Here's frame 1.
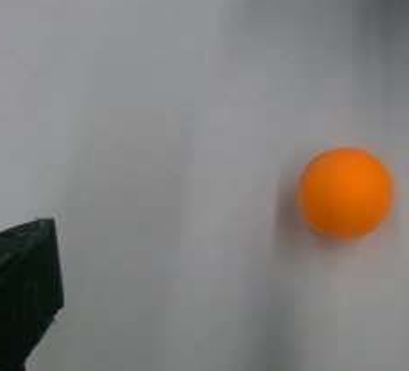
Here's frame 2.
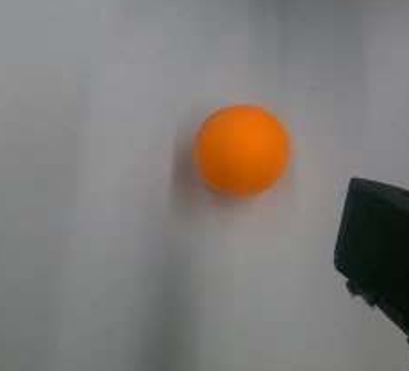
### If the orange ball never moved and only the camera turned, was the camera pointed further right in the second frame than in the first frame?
yes

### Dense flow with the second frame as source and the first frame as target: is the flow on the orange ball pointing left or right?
right

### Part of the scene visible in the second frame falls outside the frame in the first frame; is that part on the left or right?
right

